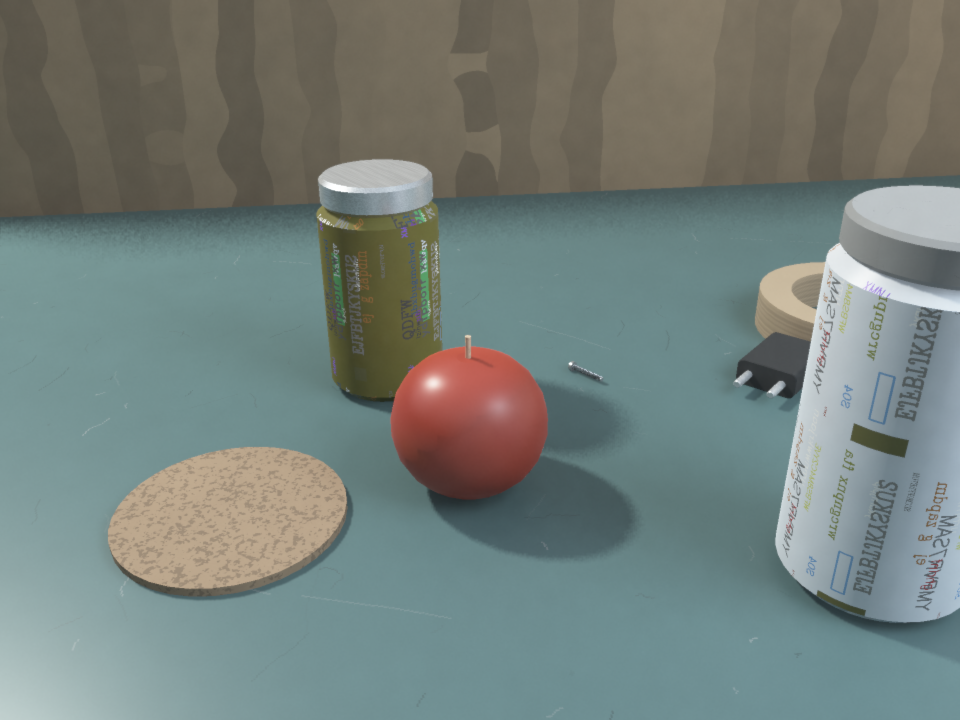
Looking at this photo, what's the depth of the jar @ (379, 273)? In centimetres, please.
44.2 centimetres

Do you think point (789, 490) or the plug @ (775, 366) is closer to the camera?
Point (789, 490)

Which sits closer to the camera, the coaster @ (227, 521) or point (902, 291), in this frame?
Point (902, 291)

How far is the coaster @ (227, 521) from the jar @ (379, 273)? In centimetres, please.
14.1 centimetres

Give me the direct distance from the plug @ (775, 366) to point (927, 380). In centimetres, please.
20.3 centimetres

